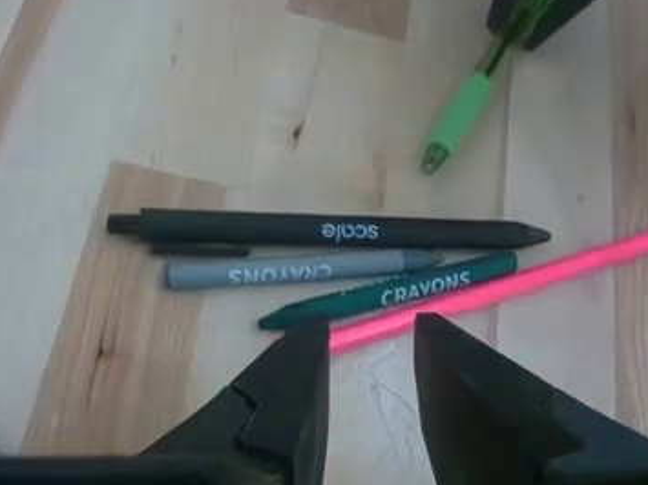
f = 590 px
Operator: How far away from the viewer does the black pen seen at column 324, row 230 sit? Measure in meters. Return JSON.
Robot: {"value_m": 0.187}
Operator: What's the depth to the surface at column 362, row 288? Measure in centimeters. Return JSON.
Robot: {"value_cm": 18.8}
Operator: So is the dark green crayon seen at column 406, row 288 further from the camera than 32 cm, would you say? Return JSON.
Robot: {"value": false}
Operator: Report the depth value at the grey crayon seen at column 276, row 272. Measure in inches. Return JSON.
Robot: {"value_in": 7.2}
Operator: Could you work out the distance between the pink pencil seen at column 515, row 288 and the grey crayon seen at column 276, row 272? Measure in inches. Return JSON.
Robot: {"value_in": 3.2}
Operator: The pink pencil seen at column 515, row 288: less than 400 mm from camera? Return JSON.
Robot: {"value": true}
